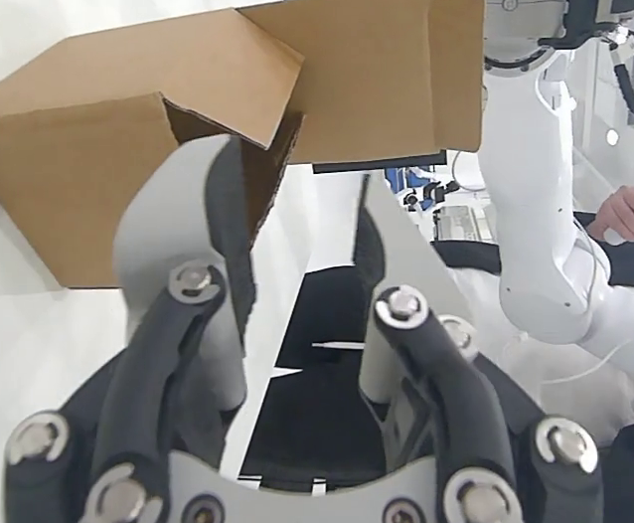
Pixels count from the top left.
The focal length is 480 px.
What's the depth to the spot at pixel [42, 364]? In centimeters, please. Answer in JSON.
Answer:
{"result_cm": 19.3}
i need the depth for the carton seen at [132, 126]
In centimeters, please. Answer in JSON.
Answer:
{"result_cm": 14.0}
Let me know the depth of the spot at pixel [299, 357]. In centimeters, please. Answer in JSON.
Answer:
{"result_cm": 88.6}
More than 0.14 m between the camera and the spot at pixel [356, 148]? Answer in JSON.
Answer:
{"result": true}
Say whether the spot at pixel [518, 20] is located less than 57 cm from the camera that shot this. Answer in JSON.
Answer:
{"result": true}
